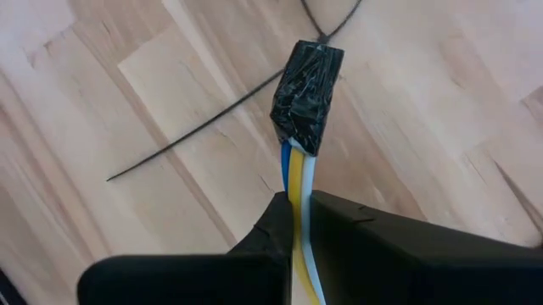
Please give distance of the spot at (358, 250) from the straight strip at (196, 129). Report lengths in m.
0.127 meters
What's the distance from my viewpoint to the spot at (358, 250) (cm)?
6.0 centimeters
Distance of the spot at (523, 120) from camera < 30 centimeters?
Yes
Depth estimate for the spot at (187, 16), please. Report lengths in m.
0.158 meters
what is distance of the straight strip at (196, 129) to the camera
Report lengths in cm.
16.3 centimeters
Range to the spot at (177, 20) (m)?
0.158 meters
